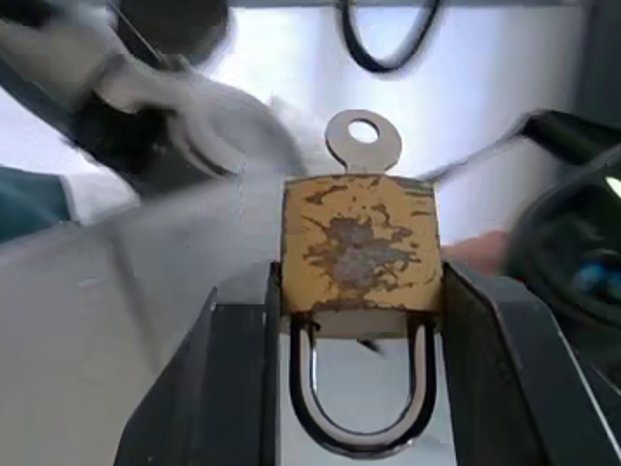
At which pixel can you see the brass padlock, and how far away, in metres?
(359, 240), 0.099 metres

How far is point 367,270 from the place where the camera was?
0.317ft

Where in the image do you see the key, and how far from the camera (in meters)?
(362, 141), 0.121 meters

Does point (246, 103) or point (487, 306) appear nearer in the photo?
point (487, 306)

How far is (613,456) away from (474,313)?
2.6cm

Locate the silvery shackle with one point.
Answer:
(362, 393)

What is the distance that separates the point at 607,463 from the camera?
62 mm

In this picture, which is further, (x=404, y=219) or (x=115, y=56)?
(x=115, y=56)

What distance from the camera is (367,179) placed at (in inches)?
4.16

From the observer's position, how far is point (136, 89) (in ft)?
1.160

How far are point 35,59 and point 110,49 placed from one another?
0.037 meters

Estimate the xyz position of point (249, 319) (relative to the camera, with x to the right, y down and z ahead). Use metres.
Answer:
(-0.007, 0.010, 0.083)

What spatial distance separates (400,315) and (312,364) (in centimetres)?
1.4

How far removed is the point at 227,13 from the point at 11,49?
17.6 cm

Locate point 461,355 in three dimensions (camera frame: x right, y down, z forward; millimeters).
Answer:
(19, 16, 88)

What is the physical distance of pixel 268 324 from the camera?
3.27 inches

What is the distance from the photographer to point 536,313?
8.0 centimetres

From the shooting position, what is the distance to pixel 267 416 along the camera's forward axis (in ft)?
0.222

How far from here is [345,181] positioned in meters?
0.105

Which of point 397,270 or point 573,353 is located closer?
point 573,353
